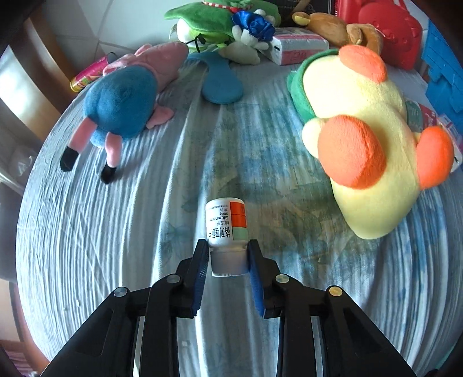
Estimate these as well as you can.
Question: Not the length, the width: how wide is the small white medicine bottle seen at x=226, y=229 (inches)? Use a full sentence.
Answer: The small white medicine bottle seen at x=226, y=229 is roughly 1.0 inches across.

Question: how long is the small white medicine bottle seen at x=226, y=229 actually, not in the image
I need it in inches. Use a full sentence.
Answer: At its longest, the small white medicine bottle seen at x=226, y=229 measures roughly 2.0 inches.

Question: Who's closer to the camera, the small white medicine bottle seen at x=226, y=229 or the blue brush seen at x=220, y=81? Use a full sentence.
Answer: Checking the small white medicine bottle seen at x=226, y=229 against the blue brush seen at x=220, y=81, the one with less depth is the small white medicine bottle.

